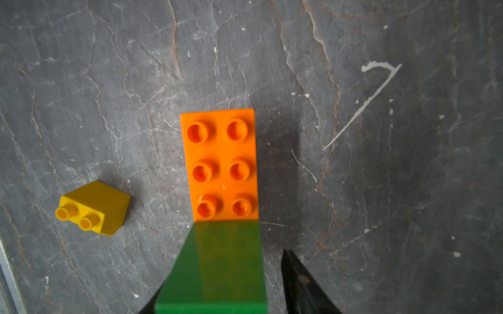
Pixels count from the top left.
Relative to the gripper, where exactly is the orange brick near (220, 165): left/right, above/below, ahead/behind? Reply in plain English. -> That's 1.0 cm to the left, 4.9 cm up and 0.7 cm forward.
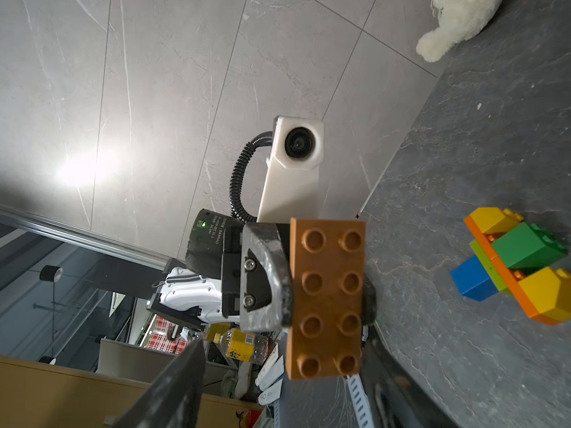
Relative to the gripper, where exactly is the brown brick near (327, 296): left/right, above/below, ahead/behind? Reply in plain English. -> That's 1.6 cm to the right, 1.5 cm up and 1.3 cm forward.
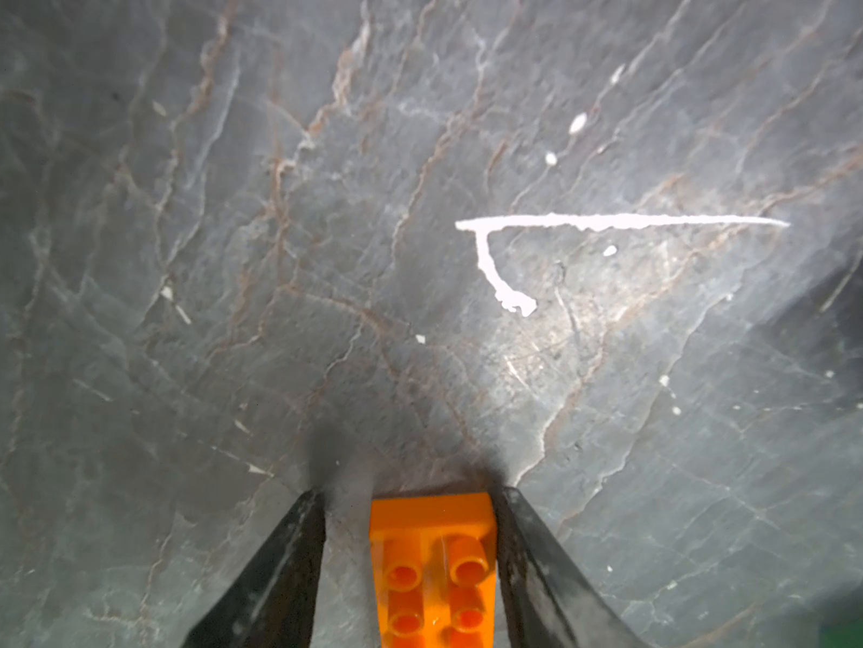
Relative to the gripper, where exactly is the small orange brick near (433, 566): left/right, above/below, ahead/behind? Reply in plain English. -> That's 0.6 cm to the right, 0.4 cm down and 1.0 cm back.
